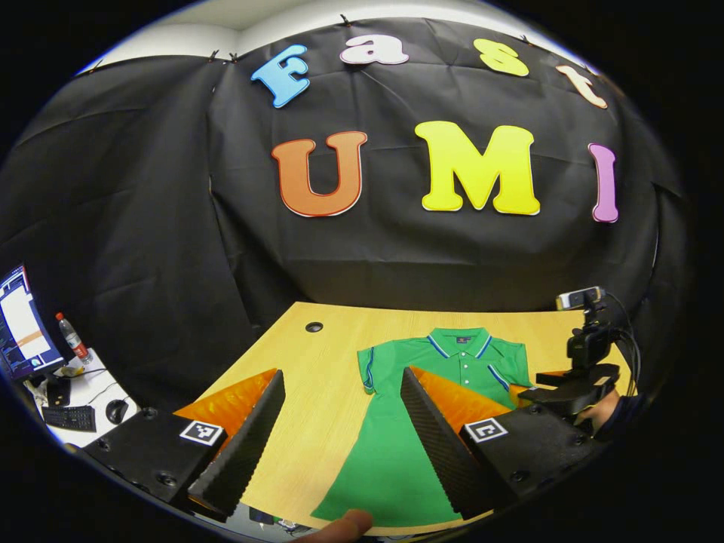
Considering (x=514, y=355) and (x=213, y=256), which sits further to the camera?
(x=213, y=256)

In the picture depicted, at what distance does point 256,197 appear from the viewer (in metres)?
0.722

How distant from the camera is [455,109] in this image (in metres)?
0.508

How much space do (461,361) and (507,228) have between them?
41.9cm

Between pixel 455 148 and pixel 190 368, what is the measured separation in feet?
4.038

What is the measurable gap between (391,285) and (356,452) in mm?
532

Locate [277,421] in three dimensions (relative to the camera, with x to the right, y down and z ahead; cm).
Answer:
(-15.1, 31.6, 34.4)

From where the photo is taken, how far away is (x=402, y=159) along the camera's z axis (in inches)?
23.86

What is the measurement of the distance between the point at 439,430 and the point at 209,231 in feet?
2.902

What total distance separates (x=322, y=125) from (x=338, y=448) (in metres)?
0.920

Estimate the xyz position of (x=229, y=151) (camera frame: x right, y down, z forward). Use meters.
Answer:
(-0.461, -0.495, 0.666)

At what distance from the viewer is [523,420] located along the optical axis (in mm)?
63

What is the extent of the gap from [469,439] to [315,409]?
0.413m

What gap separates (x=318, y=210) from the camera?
0.704 meters

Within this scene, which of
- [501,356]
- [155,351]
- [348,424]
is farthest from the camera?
[155,351]

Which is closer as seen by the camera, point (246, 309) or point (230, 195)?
point (230, 195)

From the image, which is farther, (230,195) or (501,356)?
(230,195)

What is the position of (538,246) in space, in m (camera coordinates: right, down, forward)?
(0.519, -0.085, 0.565)

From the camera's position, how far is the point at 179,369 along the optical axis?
2.117 feet

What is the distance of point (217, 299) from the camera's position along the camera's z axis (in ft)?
2.515

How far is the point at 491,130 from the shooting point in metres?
0.500

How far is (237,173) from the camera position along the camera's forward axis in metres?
0.695

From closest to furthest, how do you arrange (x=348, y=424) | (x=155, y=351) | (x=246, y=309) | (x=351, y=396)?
1. (x=348, y=424)
2. (x=351, y=396)
3. (x=155, y=351)
4. (x=246, y=309)
